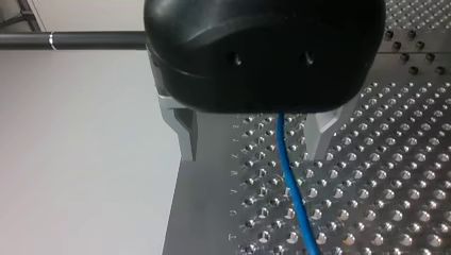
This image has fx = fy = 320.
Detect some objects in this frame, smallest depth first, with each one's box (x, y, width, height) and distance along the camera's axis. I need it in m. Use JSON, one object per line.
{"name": "black screw", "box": [400, 53, 10, 10], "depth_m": 0.396}
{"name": "black metal tube", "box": [0, 32, 147, 18], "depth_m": 0.530}

